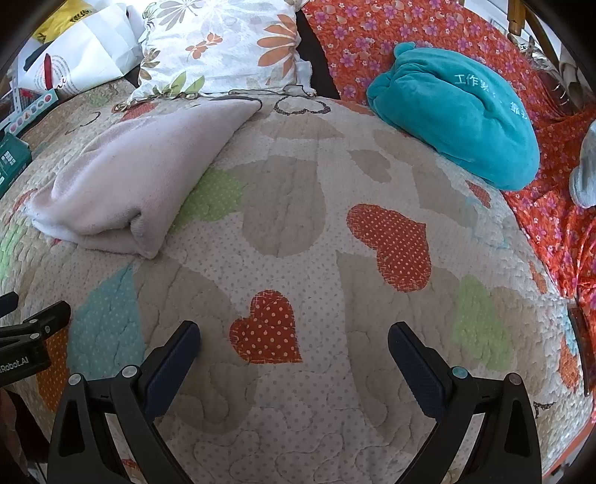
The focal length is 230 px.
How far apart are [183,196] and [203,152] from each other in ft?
0.168

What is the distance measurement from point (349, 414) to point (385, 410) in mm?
22

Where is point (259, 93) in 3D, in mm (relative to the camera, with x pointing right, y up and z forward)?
(-69, 324, 370)

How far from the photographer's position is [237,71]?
1.104 feet

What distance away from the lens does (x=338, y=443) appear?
89mm

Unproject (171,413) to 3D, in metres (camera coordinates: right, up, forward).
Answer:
(-0.064, -0.082, 0.087)

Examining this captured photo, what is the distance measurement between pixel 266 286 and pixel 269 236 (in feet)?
0.135

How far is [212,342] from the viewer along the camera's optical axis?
116 mm

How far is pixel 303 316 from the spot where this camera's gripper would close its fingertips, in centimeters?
0.6

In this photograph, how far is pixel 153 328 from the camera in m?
0.114

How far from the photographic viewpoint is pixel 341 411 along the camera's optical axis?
101 mm

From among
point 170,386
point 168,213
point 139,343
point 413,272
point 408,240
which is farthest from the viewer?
point 408,240

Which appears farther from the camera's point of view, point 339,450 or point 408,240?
point 408,240

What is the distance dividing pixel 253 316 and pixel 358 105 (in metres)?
0.484

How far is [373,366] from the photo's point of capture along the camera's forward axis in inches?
4.65

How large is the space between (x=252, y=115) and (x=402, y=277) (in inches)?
12.20

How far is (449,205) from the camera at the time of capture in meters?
0.238

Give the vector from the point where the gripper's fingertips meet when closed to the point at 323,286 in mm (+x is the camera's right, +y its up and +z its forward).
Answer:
(18, 17, 19)

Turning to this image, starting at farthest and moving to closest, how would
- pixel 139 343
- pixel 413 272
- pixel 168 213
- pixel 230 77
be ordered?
pixel 230 77, pixel 413 272, pixel 168 213, pixel 139 343

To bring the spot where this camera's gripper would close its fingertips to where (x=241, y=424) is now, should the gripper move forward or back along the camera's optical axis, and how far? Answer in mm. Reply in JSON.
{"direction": "back", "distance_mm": 38}

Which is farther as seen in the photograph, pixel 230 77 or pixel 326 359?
pixel 230 77

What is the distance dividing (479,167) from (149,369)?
1.571 ft

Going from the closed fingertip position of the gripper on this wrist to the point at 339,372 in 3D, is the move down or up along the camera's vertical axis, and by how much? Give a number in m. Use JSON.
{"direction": "down", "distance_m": 0.029}

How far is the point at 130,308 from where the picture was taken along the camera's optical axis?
118 millimetres

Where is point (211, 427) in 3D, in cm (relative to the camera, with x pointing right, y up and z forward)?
(-4.2, -8.7, 8.6)

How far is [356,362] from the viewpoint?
11.9 centimetres

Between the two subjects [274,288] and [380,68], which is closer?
[274,288]
